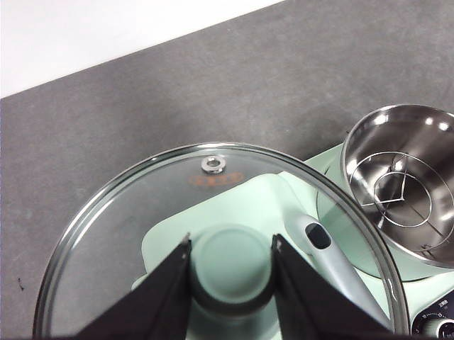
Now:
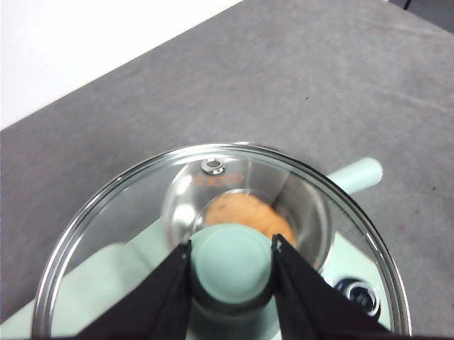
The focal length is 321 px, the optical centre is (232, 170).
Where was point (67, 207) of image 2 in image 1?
[206, 132]
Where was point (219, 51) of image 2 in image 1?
[367, 10]
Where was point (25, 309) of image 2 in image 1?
[190, 210]
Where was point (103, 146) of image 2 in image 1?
[243, 84]
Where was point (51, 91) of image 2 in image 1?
[201, 18]
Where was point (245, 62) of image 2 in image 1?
[393, 27]
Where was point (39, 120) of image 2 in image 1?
[185, 46]
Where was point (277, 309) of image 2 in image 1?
on the gripper
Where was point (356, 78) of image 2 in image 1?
out of view
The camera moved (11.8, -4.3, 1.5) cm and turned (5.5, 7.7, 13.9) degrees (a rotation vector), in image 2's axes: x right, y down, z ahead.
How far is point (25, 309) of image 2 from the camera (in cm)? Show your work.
In image 1: (190, 210)
Lens distortion: small
Without the rotation = (190, 210) rotated by (-5.5, -7.7, -13.9) degrees = (160, 258)
Disparity in x = 160 - 25 = 135 px
Pixels from centre = 160 - 232 = -72 px
Depth = (focal length * move right - pixels from centre * move ahead) / disparity = (321 * 11.8 - (-72) * 1.5) / 135 = (3787.8 - (-108)) / 135 = 3895.8 / 135 = 28.9 cm
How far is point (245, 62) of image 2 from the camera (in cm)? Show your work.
In image 1: (393, 27)
Lens distortion: small
Without the rotation = (393, 27) rotated by (-5.5, -7.7, -13.9) degrees = (306, 42)
Disparity in x = 306 - 245 = 61 px
Pixels from centre = 306 - 232 = 74 px
Depth = (focal length * move right - pixels from centre * move ahead) / disparity = (321 * 11.8 - 74 * 1.5) / 61 = (3787.8 - 111) / 61 = 3676.8 / 61 = 60.3 cm
